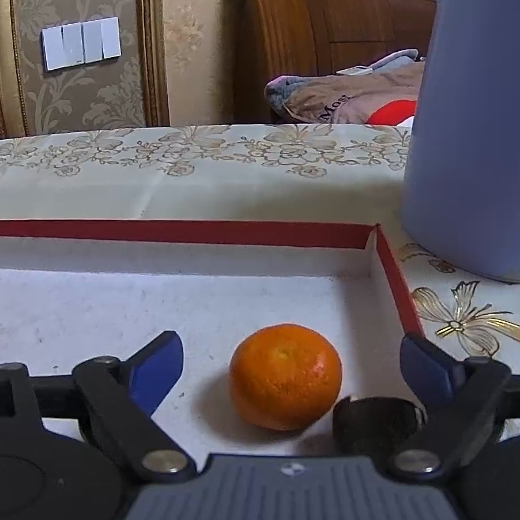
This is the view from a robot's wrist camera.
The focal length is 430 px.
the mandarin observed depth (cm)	15.4
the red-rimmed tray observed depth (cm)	24.4
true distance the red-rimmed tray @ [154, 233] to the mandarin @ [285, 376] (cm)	13.0
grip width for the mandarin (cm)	4.4
